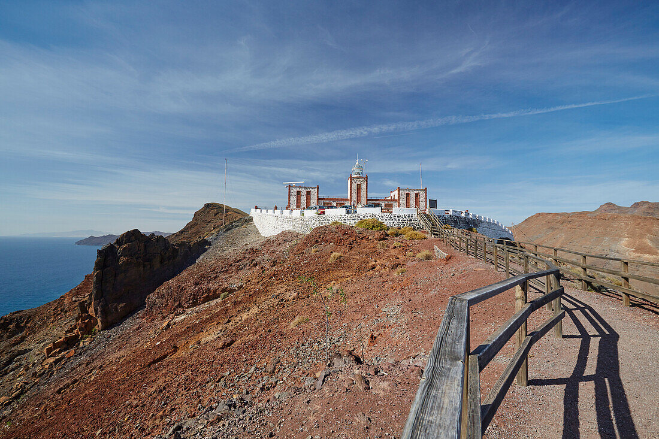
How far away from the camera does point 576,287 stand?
26.0 feet

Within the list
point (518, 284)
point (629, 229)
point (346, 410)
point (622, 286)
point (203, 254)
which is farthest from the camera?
point (629, 229)

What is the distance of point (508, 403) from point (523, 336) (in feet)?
2.73

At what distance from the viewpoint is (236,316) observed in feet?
40.4

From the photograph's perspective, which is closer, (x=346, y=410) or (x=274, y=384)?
(x=346, y=410)

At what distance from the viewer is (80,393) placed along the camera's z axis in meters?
11.2

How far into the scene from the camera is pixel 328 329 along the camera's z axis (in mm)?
8023

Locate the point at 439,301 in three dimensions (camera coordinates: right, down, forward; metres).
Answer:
(3.23, 2.41, 7.73)

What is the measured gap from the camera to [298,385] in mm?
5691

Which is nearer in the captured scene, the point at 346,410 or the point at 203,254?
the point at 346,410

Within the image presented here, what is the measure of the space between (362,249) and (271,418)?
13311mm

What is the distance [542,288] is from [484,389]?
19.3 ft

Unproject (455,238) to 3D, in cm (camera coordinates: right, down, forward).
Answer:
(838, 123, 1748)

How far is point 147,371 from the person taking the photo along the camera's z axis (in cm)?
1019

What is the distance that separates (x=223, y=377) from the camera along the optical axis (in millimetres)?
7410

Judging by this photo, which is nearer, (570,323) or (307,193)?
(570,323)

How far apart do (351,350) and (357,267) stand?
7.70 meters

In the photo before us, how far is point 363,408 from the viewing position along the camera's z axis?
13.8 ft

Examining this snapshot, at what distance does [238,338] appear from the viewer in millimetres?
9859

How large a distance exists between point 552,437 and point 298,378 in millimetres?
4748

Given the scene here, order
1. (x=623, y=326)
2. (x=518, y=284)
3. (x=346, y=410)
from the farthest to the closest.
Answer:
1. (x=623, y=326)
2. (x=346, y=410)
3. (x=518, y=284)

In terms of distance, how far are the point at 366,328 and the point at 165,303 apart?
18.0 m

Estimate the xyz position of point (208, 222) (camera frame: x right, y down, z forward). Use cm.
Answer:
(-2511, 62, 5472)
